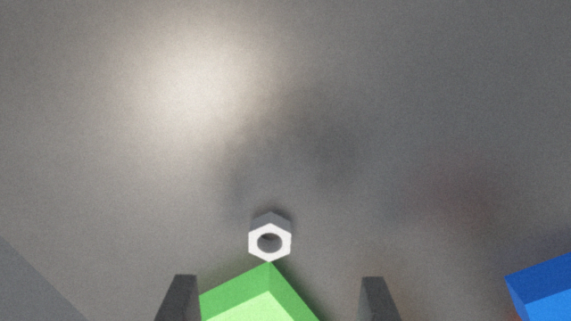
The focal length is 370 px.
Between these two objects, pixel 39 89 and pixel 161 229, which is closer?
pixel 39 89

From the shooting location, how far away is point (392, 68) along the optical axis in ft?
0.493

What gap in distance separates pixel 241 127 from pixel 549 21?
127mm

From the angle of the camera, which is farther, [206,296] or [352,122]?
[206,296]

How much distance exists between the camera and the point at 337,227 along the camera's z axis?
0.184 meters

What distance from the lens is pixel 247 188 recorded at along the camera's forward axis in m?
0.174

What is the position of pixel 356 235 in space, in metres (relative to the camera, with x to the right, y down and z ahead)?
(0.035, 0.038, 0.186)

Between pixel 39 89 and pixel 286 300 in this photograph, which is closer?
pixel 39 89

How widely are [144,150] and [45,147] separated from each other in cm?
4.4

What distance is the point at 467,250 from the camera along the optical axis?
19.1cm

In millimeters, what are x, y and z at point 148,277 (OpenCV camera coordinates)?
(-72, 62, 197)

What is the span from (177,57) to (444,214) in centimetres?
14.1

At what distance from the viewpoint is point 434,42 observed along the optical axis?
0.146 m

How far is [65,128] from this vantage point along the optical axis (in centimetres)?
16.1

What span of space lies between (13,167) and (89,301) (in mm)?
84

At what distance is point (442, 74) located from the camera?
15.2 cm

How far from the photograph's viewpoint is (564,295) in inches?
7.05
